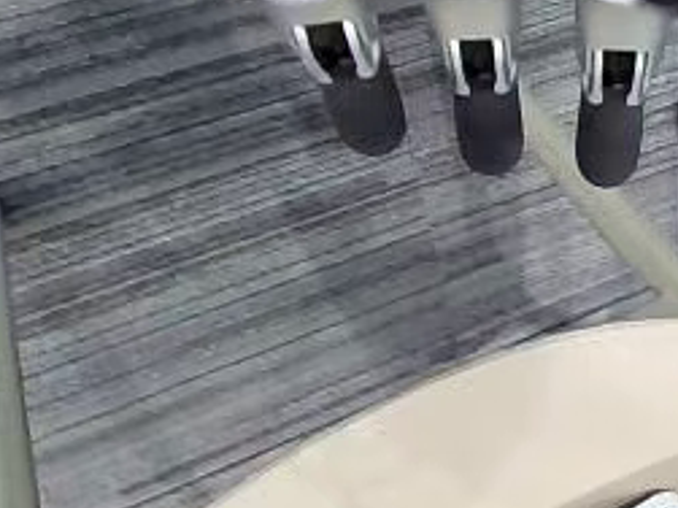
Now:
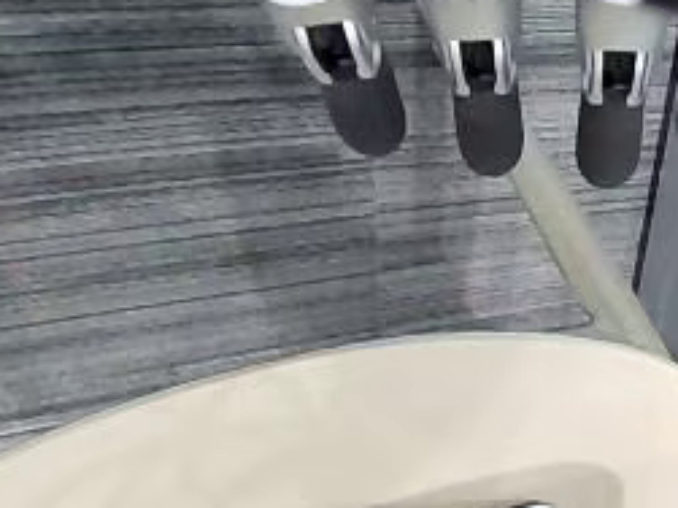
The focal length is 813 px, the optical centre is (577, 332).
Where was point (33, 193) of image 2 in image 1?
[126, 278]
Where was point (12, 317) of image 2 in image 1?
[131, 393]
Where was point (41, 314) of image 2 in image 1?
[155, 385]
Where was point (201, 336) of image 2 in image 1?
[297, 375]
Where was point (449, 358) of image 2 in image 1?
[546, 363]
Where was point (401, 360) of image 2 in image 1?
[505, 374]
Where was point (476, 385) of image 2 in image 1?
[574, 381]
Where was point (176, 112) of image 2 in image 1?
[234, 176]
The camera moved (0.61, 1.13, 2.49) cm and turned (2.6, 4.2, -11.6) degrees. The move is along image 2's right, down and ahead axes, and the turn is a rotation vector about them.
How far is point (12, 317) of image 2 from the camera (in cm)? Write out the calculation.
In image 1: (131, 393)
Lens distortion: small
With the camera's turn undone = (131, 393) rotated by (-2.6, -4.2, 11.6) degrees = (42, 332)
Parallax in x = 42 − 12 = 30 px
Pixels from centre = 42 − 577 = -535 px
Depth = (focal length × move right − pixels from centre × move ahead) ÷ parallax = (813 × 0.61 − (-535) × 2.49) ÷ 30 = (495.93 − (-1332.15)) ÷ 30 = 1828.08 ÷ 30 = 60.9 cm
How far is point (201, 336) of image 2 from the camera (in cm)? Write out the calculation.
In image 1: (297, 375)
Lens distortion: small
With the camera's turn undone = (297, 375) rotated by (-2.6, -4.2, 11.6) degrees = (221, 348)
Parallax in x = 221 − 201 = 20 px
Pixels from centre = 221 − 577 = -356 px
Depth = (focal length × move right − pixels from centre × move ahead) ÷ parallax = (813 × 0.61 − (-356) × 2.49) ÷ 20 = (495.93 − (-886.44)) ÷ 20 = 1382.37 ÷ 20 = 69.1 cm
